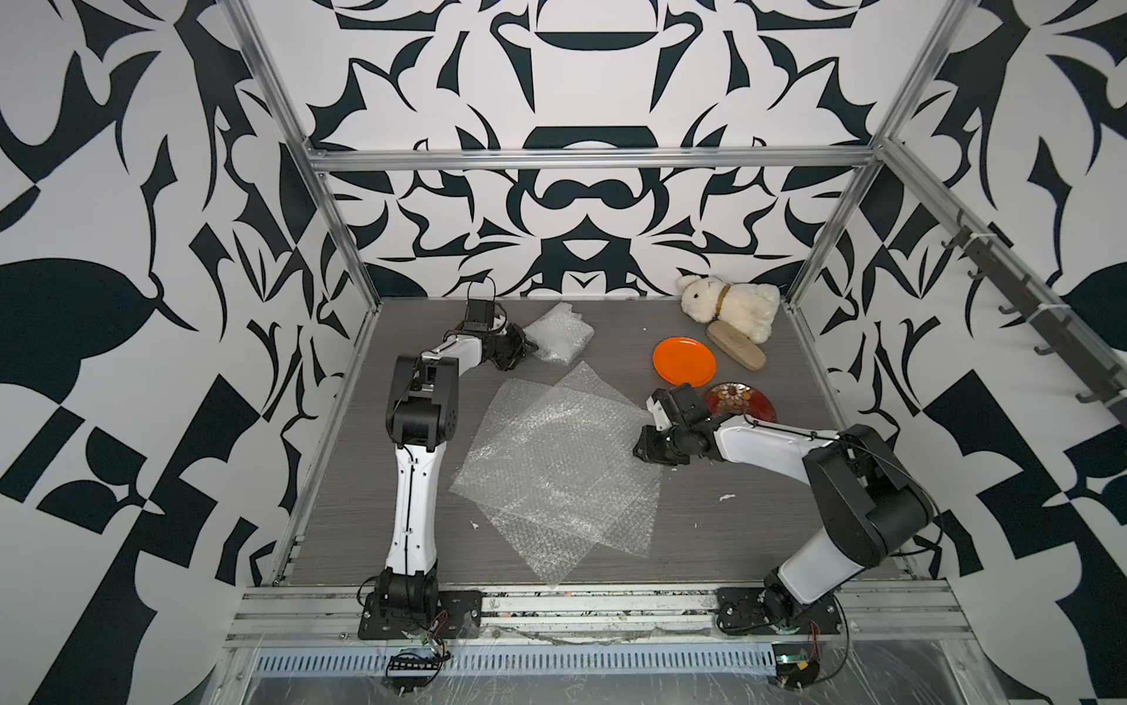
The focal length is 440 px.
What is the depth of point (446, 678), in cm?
70.0
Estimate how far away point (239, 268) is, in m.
0.781
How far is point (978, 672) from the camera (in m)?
0.714
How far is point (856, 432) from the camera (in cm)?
51.3
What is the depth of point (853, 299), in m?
1.034
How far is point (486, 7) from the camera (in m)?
0.753
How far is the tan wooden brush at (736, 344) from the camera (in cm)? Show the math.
Edges: (706, 324), (765, 364)
Actual size ~ 16.9 cm
Apparent size = sqrt((765 - 706)**2 + (364 - 324)**2) = 71 px
Distance from the camera = focal length * actual size / apparent size = 440 * 16.9 / 71 = 104.7 cm
